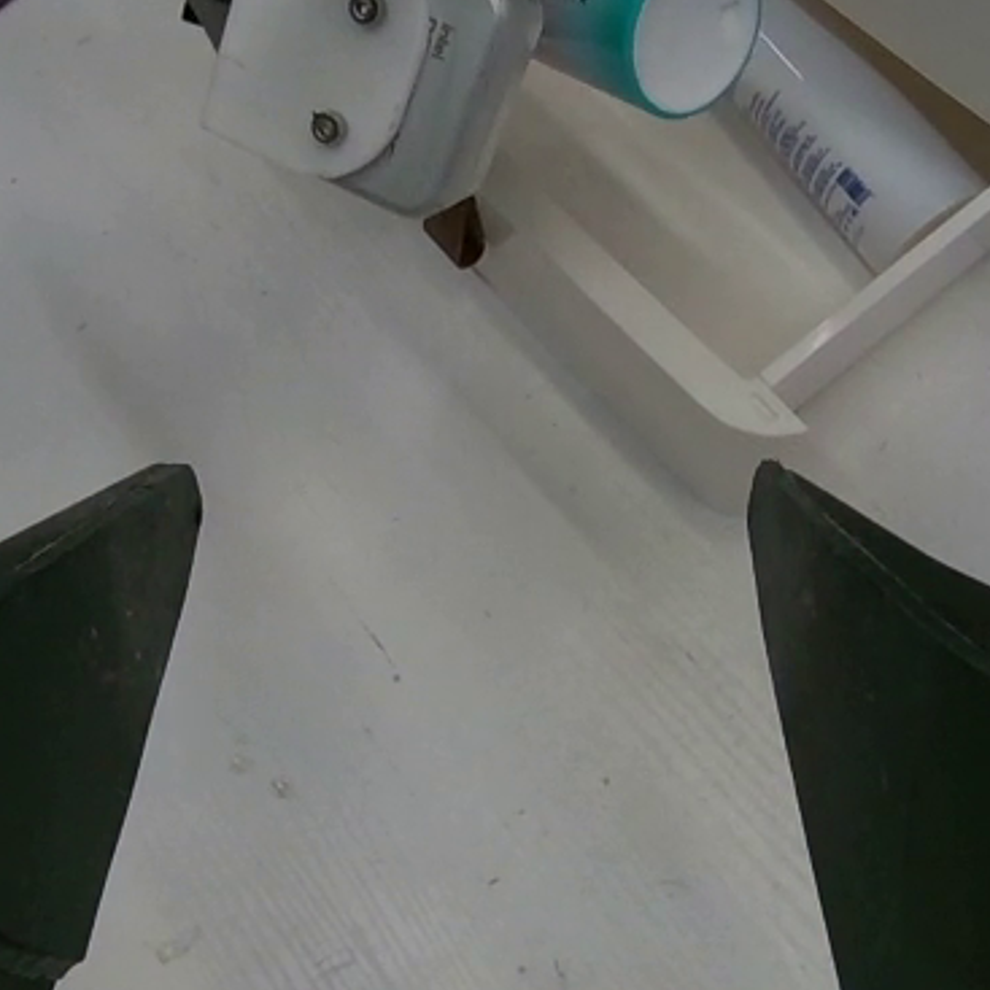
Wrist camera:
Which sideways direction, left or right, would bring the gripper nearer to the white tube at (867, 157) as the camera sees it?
Right
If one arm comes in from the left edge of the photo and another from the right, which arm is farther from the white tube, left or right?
Left
